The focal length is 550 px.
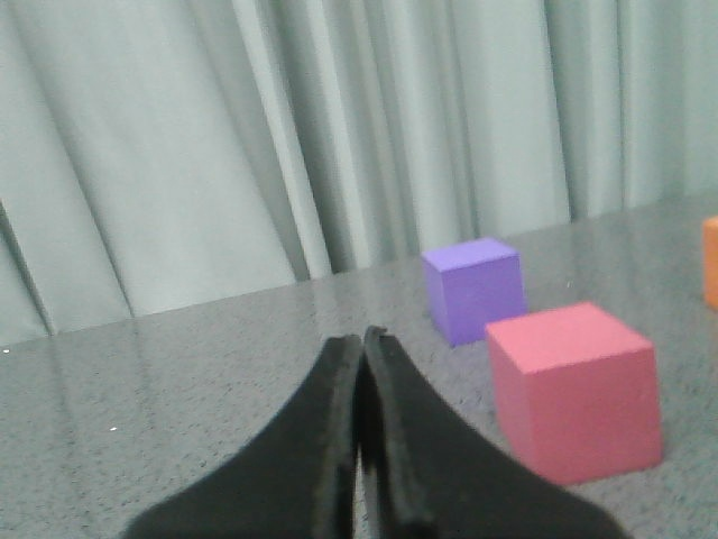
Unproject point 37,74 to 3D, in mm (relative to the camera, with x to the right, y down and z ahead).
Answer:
(-346, -182, 596)

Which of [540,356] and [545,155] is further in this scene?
[545,155]

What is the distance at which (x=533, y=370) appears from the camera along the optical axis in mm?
240

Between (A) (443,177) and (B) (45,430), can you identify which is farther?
(A) (443,177)

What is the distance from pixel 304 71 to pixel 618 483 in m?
0.533

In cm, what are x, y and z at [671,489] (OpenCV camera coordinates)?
(13.4, 10.5, 23.8)

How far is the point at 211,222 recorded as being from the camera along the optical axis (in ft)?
2.116

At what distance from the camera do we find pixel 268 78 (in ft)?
2.014

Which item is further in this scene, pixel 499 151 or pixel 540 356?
pixel 499 151

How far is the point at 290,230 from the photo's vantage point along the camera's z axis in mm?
674

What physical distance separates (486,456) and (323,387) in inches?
1.17

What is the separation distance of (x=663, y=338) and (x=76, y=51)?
2.017ft

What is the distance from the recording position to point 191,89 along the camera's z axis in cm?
60.6

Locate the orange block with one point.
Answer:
[712, 262]

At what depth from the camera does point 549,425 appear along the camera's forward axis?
0.246m

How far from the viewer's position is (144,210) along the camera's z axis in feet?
2.089

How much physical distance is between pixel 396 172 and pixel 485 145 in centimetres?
11.4

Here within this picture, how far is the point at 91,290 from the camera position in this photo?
639mm
